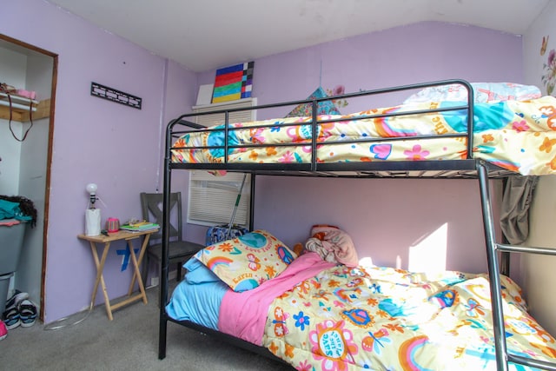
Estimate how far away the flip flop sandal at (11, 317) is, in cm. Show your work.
Opposite edges: (11, 308), (11, 329)
Physical size ≈ 16.9 cm
Size in the image = 329 - 308 = 21 px
Focal length ≈ 270 px
Distance = focal length × physical size / size in the image = 270 × 16.9 / 21 = 217.3 cm
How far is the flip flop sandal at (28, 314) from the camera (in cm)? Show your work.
Opposite edges: (27, 299), (27, 327)
Physical size ≈ 22.5 cm
Size in the image = 327 - 299 = 28 px
Distance = focal length × physical size / size in the image = 270 × 22.5 / 28 = 217.0 cm
